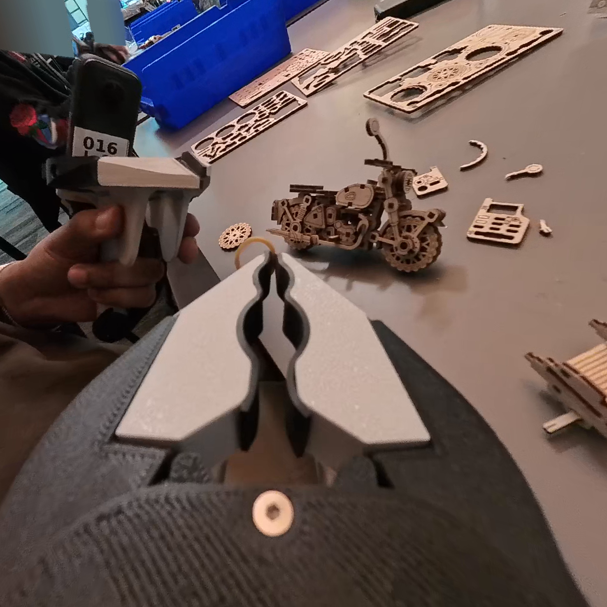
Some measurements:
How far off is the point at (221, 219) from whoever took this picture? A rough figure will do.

Around 33 cm.

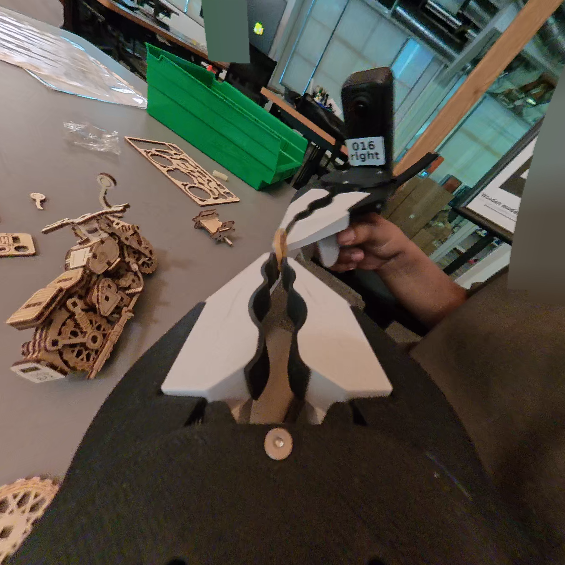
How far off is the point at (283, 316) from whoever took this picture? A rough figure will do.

Around 26 cm.

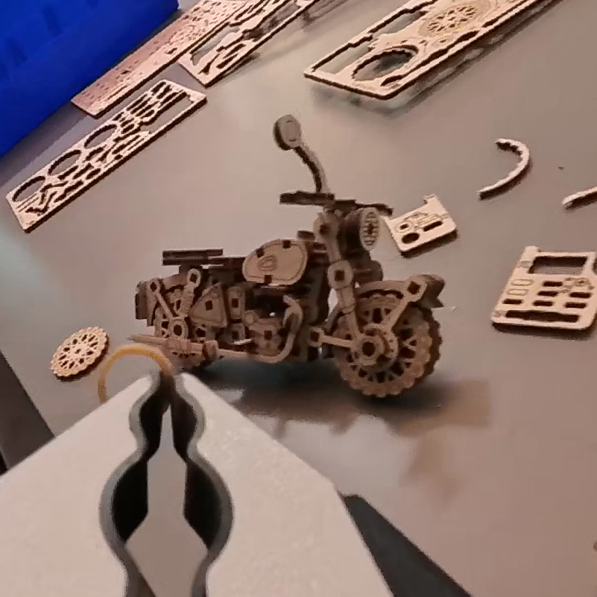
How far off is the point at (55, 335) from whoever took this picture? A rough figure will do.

Around 32 cm.

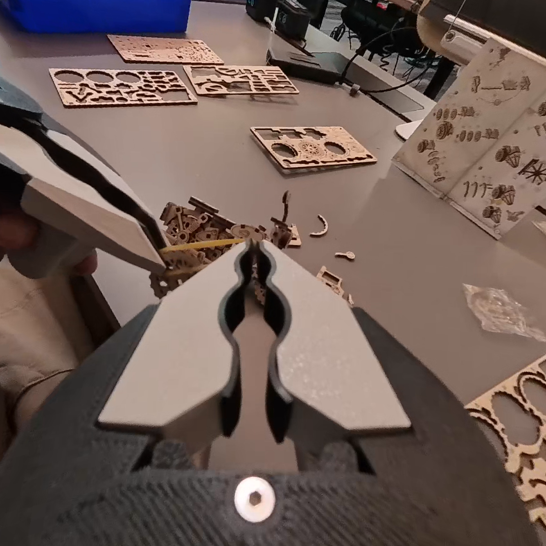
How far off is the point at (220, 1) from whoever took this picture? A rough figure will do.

Around 79 cm.

